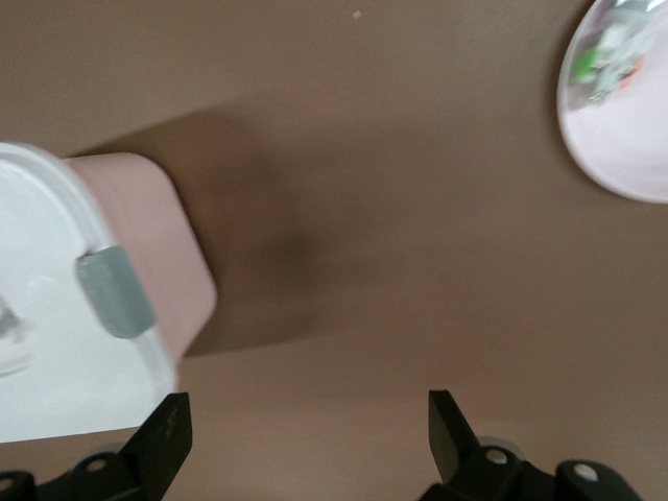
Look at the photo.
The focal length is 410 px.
> which way to nudge the arm for the box seen at x=63, y=313, left or right
Left
> Tell me how the hand must move, in its own frame, to be at the pink plate seen at x=626, y=137. I need it in cm.
24.3cm right, then 13.2cm up, then 16.8cm forward
> How far forward along the gripper's axis does the box seen at x=63, y=313 sit relative to the gripper's fingertips in cm?
About 13.1cm
